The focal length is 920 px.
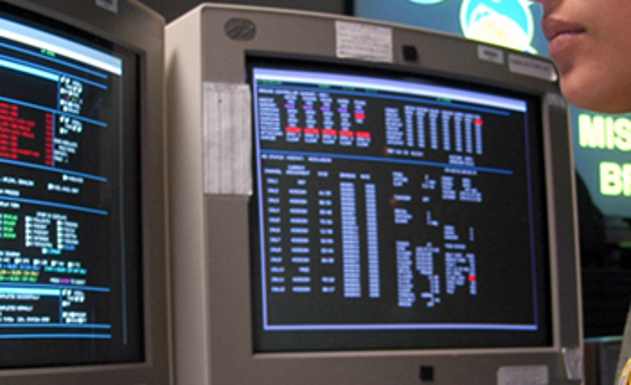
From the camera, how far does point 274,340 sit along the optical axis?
1152 mm

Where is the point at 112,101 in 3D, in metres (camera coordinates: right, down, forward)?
(-0.24, -0.11, 1.09)

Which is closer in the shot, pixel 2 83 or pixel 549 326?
pixel 2 83

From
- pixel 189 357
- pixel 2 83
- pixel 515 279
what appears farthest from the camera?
pixel 515 279

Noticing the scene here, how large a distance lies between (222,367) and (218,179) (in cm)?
23

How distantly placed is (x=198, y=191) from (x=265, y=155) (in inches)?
4.0

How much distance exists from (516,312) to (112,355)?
0.61 meters

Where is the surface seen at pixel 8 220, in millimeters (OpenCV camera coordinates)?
(-305, 28, 913)

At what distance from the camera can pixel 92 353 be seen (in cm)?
101

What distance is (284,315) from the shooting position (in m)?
1.16

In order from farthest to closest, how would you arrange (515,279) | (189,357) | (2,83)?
(515,279) → (189,357) → (2,83)

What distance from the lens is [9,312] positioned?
910 mm

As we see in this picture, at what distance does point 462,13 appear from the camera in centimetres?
387

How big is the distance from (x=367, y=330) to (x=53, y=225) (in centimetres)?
45

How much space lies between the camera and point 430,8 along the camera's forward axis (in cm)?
383

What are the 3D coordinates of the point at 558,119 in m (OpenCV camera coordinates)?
(0.38, -0.11, 1.45)

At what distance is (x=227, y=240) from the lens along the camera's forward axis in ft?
3.73

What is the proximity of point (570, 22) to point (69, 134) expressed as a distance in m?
0.53

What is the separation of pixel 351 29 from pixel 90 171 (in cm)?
43

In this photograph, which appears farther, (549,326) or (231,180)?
(549,326)

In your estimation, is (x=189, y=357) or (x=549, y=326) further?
(x=549, y=326)

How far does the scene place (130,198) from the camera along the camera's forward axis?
110cm

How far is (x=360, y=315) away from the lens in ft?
3.97
